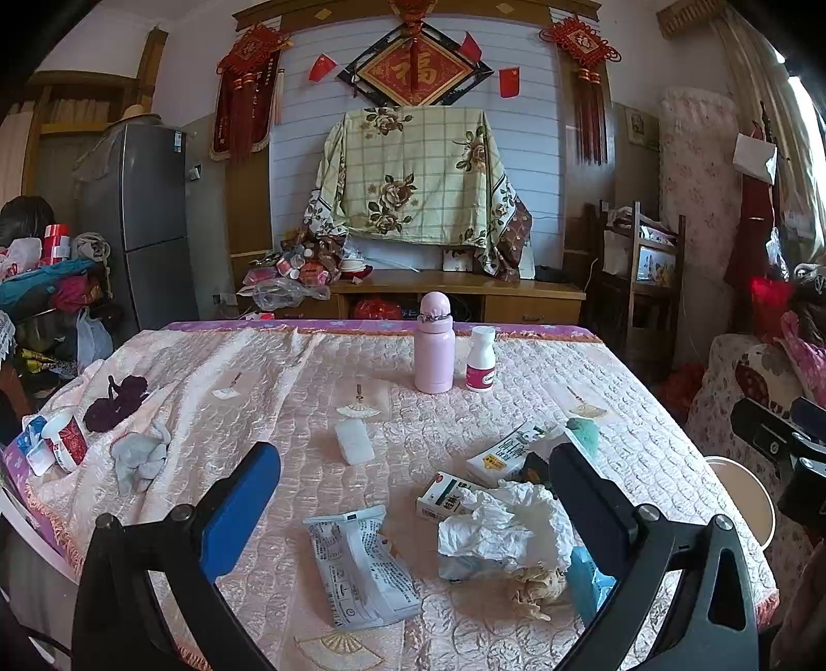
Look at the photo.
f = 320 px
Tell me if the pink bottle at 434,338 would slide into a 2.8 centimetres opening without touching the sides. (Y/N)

N

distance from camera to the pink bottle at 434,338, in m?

0.504 metres

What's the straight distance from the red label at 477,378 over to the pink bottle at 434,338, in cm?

10.7 centimetres

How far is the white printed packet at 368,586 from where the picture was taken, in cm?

20.8 centimetres

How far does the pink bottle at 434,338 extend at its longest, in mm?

172 millimetres

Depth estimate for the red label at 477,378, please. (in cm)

53.6 centimetres

